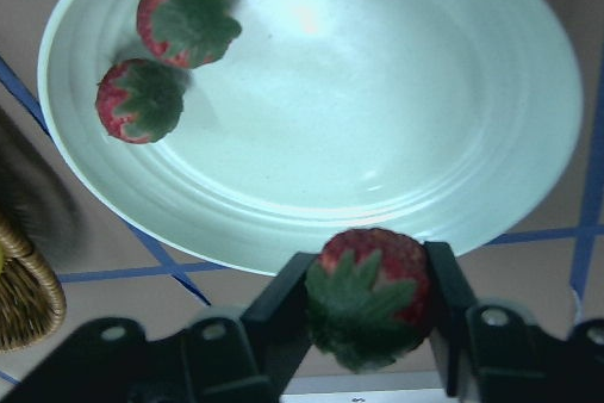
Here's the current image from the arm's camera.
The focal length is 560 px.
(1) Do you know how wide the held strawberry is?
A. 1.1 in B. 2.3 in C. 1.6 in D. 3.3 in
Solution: A
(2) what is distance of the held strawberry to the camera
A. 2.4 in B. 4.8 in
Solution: B
